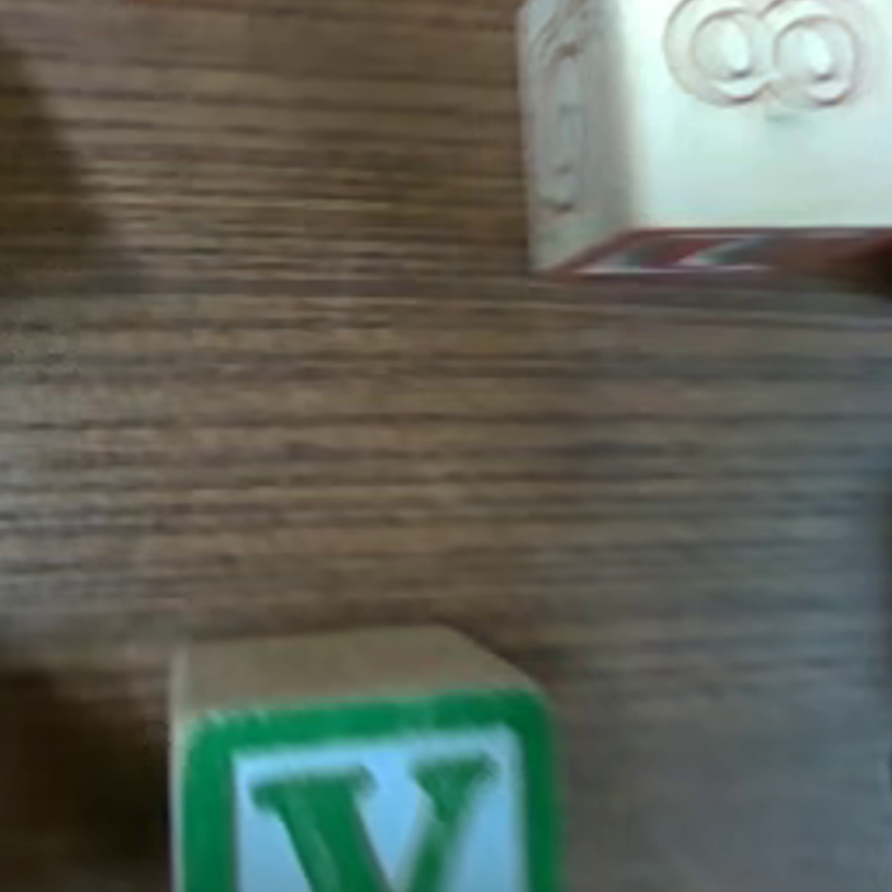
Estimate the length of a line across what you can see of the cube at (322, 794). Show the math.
True span ≈ 2.8 cm
Opposite edges: (173, 794), (554, 794)
Span in the image = 554 − 173 = 381 px
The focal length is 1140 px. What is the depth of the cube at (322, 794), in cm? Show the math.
Depth = focal length × true span / span in the image = 1140 × 2.8 / 381 = 8.4 cm
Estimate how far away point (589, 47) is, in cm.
10.1
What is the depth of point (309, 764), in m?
0.083
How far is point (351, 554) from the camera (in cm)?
11.5
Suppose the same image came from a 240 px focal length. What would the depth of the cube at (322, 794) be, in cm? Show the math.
Depth = focal length × true span / span in the image = 240 × 2.8 / 381 = 1.8 cm
